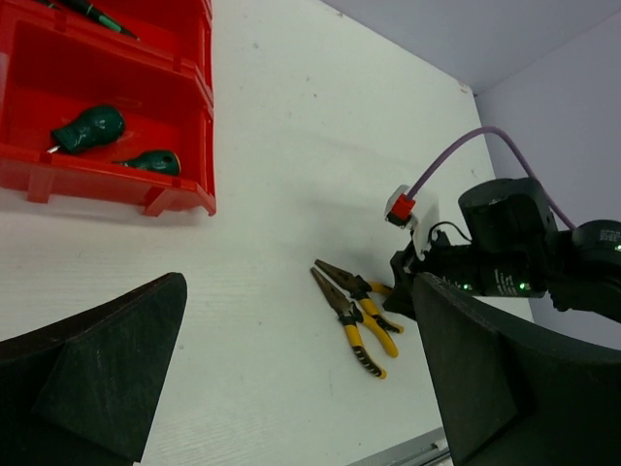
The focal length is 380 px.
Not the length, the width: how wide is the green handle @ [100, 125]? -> about 2.9cm
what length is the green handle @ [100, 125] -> about 5.7cm
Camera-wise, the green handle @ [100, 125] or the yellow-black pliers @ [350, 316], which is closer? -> the green handle
